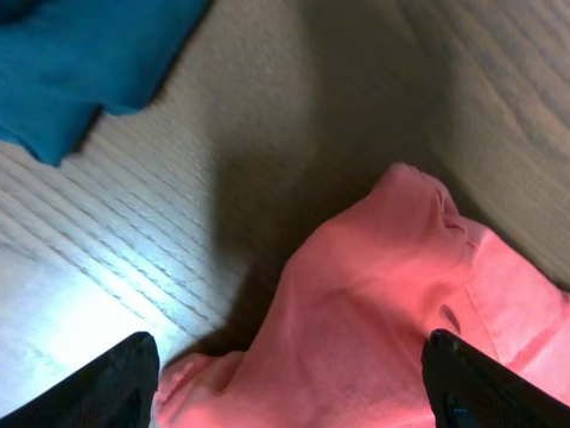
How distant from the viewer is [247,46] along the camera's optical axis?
0.175 m

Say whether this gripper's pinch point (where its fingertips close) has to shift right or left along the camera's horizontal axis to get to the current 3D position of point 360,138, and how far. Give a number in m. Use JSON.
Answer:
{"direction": "right", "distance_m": 0.036}

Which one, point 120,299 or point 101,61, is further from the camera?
point 120,299

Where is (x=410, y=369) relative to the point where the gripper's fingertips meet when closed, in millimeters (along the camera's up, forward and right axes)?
(-26, 52, 47)

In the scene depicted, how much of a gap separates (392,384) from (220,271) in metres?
0.088

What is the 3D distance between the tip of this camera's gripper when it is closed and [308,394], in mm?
62

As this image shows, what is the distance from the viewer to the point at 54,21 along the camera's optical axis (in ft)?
0.427

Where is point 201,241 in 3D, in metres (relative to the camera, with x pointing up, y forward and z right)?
(-0.013, 0.178, -0.038)

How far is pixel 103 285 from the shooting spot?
17.3cm

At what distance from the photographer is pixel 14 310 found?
168mm

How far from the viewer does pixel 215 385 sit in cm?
15.5

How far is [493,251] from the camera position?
0.180 metres

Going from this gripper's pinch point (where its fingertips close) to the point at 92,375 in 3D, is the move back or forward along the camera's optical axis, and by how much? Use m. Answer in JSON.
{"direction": "back", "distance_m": 0.025}

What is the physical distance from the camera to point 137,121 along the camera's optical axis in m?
0.170

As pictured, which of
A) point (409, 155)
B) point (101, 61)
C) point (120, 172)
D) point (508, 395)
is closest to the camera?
point (508, 395)

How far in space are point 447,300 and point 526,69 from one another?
129 mm

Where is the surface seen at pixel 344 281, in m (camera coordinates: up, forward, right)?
(-0.026, 0.150, 0.023)

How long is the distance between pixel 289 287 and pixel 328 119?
83mm

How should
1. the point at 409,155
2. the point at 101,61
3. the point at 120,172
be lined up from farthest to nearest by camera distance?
the point at 409,155 → the point at 120,172 → the point at 101,61

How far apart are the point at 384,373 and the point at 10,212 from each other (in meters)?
0.168

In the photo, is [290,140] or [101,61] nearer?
[101,61]

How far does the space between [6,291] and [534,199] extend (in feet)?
0.855

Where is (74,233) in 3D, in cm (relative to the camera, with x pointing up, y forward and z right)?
(-0.9, 16.9, -9.2)

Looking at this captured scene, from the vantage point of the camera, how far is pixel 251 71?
0.176 meters

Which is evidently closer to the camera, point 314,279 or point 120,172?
point 314,279

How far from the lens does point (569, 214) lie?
0.207m

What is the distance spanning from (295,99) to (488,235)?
0.111 m
